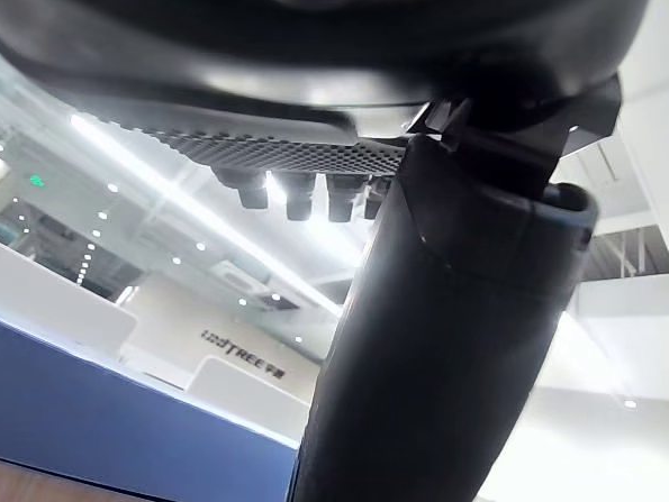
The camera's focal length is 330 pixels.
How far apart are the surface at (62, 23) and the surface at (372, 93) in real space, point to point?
Looks like 1.4 in.
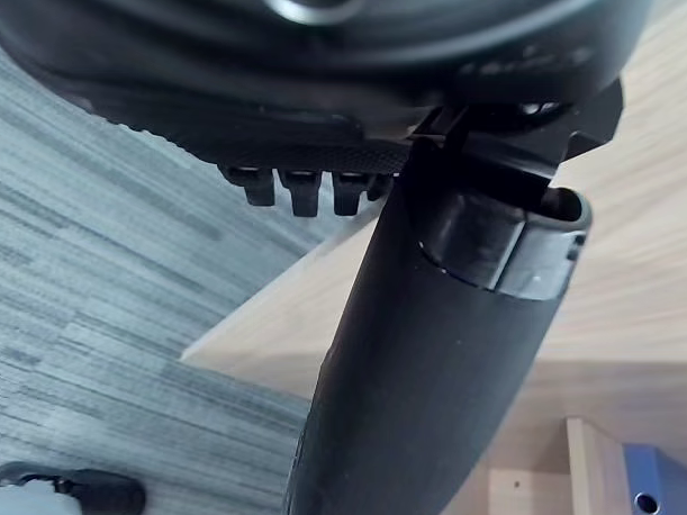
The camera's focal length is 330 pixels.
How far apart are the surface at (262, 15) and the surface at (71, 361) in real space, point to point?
Looks like 27.9 in.
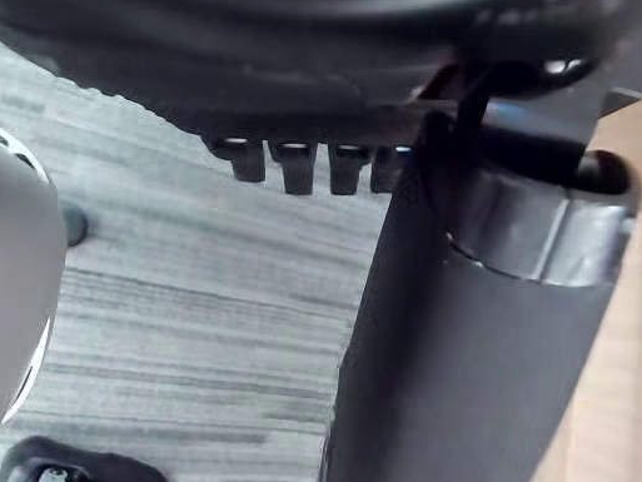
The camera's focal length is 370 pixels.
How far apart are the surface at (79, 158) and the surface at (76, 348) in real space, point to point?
Looks like 10.4 in.
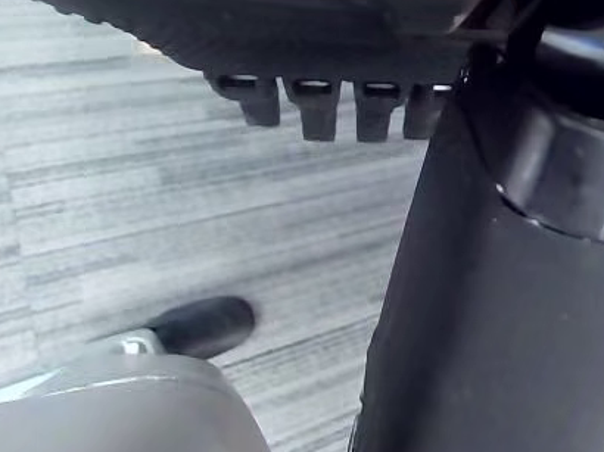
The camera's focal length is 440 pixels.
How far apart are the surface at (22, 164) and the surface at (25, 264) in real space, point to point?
Looks like 4.9 in.
